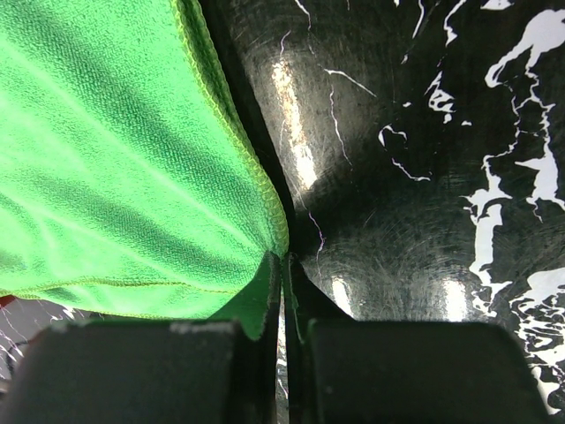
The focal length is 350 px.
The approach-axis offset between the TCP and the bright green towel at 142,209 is 2.6 cm.
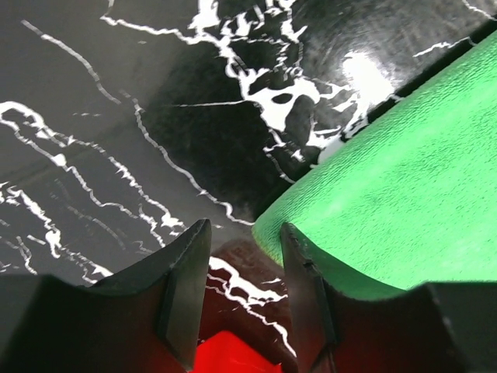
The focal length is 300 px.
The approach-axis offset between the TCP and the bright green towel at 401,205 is 0.9 cm.
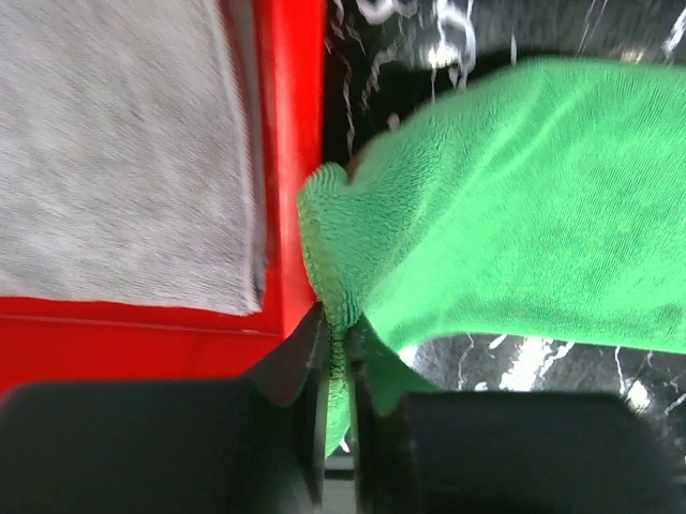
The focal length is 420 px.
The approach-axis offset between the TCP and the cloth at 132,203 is 6.5 cm.
